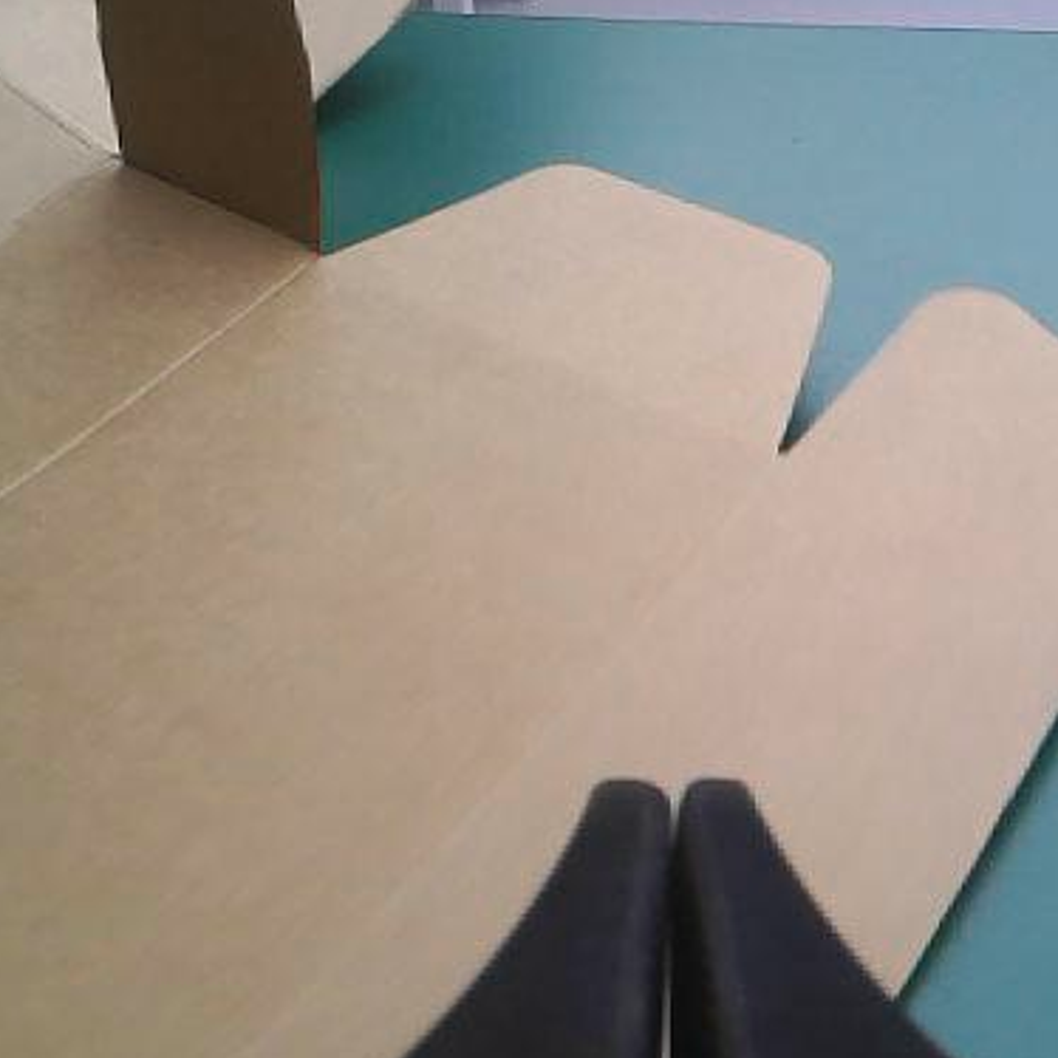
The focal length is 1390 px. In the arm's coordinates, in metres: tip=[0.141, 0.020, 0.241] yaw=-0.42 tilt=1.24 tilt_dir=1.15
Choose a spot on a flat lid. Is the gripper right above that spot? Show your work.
Flat lid: at (318, 635)
Going straight down, the gripper lands: below the image
Offset right in the image ≈ -0.088 m
Offset up in the image ≈ 0.182 m
Image right, in the arm's axes = (cos(yaw), sin(yaw)) = (cos(-0.42), sin(-0.42)) = (0.913, -0.408)
Image up, in the arm's axes = (-sin(yaw), cos(yaw)) = (0.408, 0.913)
Move = offset right × image right + offset up × image up = -0.088 × (0.913, -0.408) + 0.182 × (0.408, 0.913) = (-0.006, 0.202) m
Goal = tip + move = (0.141, 0.020) + (-0.006, 0.202) = (0.135, 0.222) m
Distance to move = √((-0.006)² + 0.202²) = 0.202 m
Lined up (within 0.02 m)? 0.202 ≥ 0.02, so no
